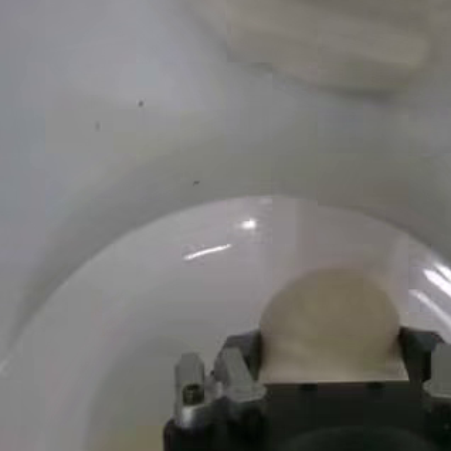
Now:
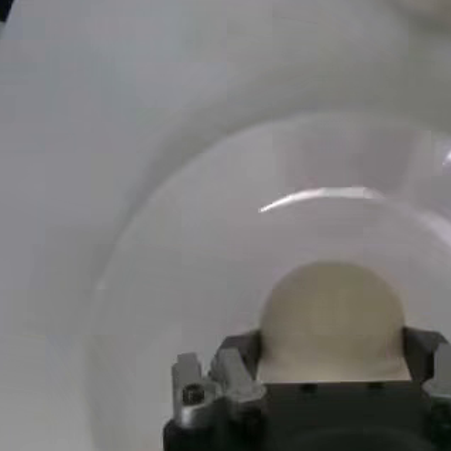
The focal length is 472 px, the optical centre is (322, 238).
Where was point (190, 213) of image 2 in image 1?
[74, 336]
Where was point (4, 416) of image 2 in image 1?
out of view
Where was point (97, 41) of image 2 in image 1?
out of view
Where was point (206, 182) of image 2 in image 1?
[86, 301]
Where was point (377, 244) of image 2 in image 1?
hidden
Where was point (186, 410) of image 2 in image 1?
on the gripper
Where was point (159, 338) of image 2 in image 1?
out of view
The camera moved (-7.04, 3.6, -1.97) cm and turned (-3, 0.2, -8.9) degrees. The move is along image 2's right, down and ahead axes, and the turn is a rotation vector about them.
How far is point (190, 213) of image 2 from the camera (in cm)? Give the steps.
In image 1: (74, 336)
Lens distortion: small
With the camera's turn undone = (74, 336) rotated by (3, -0.2, 8.9) degrees = (64, 271)
Disparity in x = 64 − 190 = -126 px
Pixels from centre = 64 − 322 = -258 px
Depth = (focal length × move right − pixels from centre × move ahead) ÷ disparity = (472 × (-7.04) − (-258) × (-1.97)) ÷ (-126) = (-3322.88 − 508.26) ÷ (-126) = -3831.14 ÷ (-126) = 30.4 cm
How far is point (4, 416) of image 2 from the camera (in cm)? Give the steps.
In image 1: out of view, so can't triangulate
Depth ≈ 29.6 cm
